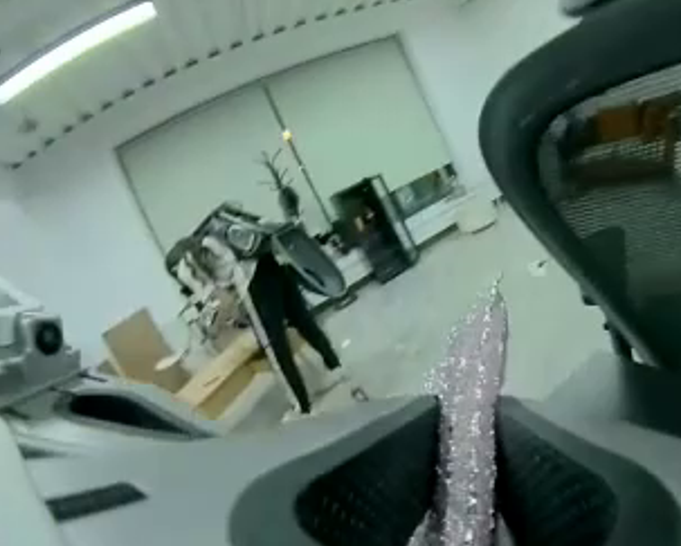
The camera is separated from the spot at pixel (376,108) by 393.2 cm.
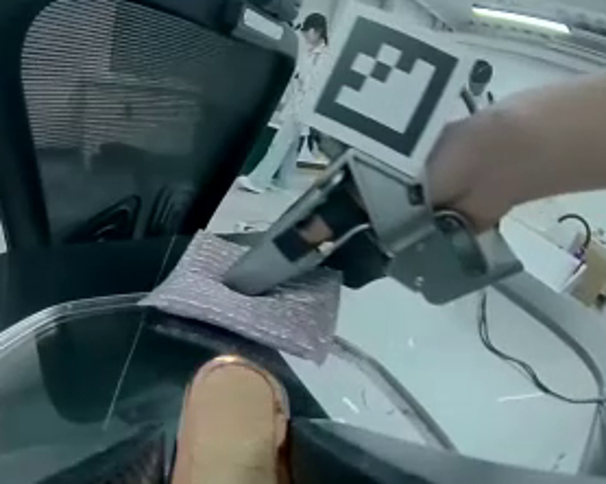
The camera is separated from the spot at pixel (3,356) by 12.8 cm.
